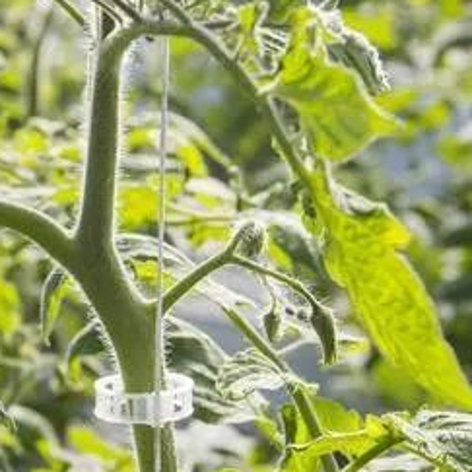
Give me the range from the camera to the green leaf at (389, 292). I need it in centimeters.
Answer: 59.9
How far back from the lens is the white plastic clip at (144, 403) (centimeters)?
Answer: 66.8
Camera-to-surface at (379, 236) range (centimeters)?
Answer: 60.2
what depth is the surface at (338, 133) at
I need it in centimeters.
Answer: 59.3
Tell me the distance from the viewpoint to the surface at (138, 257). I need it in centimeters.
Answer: 73.8
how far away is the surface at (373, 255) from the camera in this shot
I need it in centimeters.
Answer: 60.1
